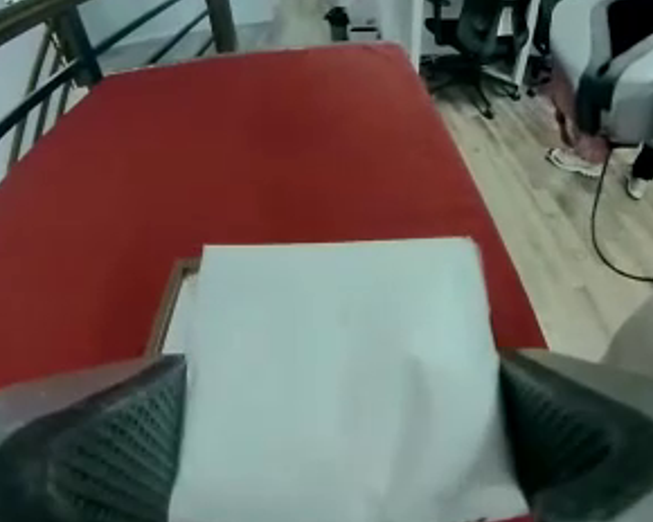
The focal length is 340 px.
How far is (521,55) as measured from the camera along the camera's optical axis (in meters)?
1.68

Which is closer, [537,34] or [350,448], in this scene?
[350,448]

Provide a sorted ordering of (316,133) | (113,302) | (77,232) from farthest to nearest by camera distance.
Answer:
(316,133) → (77,232) → (113,302)

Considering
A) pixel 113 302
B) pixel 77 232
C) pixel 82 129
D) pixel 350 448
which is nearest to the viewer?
pixel 350 448

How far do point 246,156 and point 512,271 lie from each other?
364 mm

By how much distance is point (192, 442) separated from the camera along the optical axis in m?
0.07

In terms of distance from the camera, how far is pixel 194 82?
2.092 feet

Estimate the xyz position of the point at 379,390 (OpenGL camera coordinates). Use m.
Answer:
(0.012, -0.030, -0.078)

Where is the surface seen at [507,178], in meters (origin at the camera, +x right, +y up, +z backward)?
(0.857, 0.362, -1.437)

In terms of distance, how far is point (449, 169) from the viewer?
1.309 feet

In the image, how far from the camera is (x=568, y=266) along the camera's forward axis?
3.690ft

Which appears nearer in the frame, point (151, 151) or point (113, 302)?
point (113, 302)

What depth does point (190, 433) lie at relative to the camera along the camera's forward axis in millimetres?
77

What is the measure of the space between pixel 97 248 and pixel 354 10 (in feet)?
10.18

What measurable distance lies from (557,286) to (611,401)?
130.0 cm

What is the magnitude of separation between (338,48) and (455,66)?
5.437ft

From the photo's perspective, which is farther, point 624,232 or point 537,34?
point 537,34

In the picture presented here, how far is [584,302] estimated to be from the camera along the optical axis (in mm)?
1032

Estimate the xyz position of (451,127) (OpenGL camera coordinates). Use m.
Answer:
(0.708, 0.735, -1.718)

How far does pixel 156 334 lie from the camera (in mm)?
202

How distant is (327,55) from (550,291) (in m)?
1.07

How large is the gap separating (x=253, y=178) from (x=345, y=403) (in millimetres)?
383

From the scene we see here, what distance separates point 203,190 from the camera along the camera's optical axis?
1.366 ft
